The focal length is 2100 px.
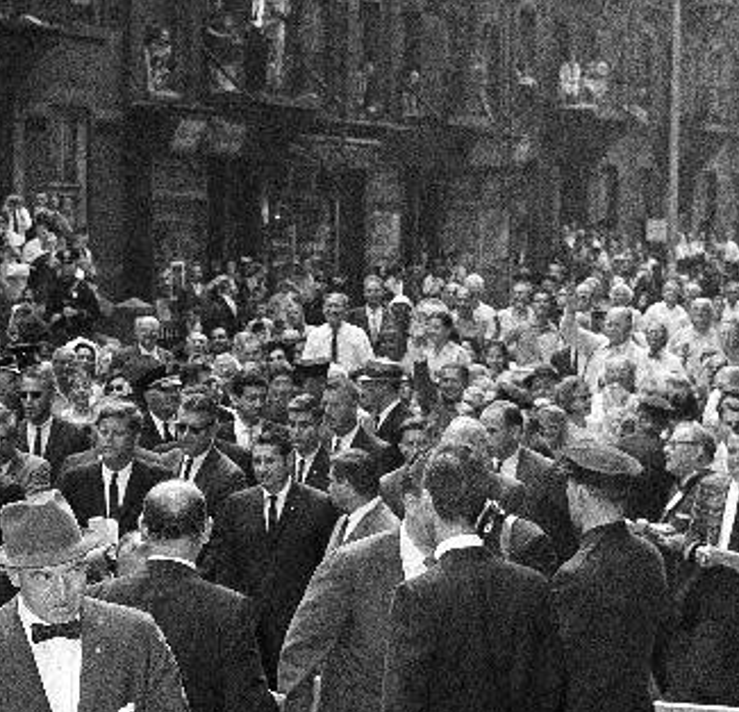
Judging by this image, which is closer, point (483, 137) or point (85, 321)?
point (85, 321)

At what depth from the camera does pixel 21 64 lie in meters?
27.4

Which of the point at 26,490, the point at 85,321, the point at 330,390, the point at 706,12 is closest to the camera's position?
the point at 26,490

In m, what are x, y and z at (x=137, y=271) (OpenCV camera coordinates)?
(-3.42, -1.24, 30.87)

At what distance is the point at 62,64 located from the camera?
94.5ft

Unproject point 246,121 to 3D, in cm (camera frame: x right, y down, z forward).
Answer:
(-193, -368, 3312)

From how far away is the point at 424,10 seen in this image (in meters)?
40.0

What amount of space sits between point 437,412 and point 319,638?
20.6 ft

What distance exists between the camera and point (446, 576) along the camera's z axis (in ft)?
21.4

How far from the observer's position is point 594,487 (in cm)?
739

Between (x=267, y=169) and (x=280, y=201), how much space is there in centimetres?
98

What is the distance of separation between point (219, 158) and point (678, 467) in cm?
2238

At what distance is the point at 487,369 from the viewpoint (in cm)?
1589

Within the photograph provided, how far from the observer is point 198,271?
3066cm

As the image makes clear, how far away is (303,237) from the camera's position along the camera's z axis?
36.4 metres

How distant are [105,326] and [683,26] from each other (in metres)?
30.9

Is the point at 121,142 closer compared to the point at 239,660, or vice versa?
the point at 239,660

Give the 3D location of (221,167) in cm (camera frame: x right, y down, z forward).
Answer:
(-238, -304, 3381)

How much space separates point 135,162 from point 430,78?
11.1 m

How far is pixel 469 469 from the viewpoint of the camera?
6.65 meters

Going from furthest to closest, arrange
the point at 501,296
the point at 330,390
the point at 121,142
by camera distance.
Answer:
the point at 501,296
the point at 121,142
the point at 330,390

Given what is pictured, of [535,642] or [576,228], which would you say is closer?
[535,642]

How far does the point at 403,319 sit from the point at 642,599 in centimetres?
1405
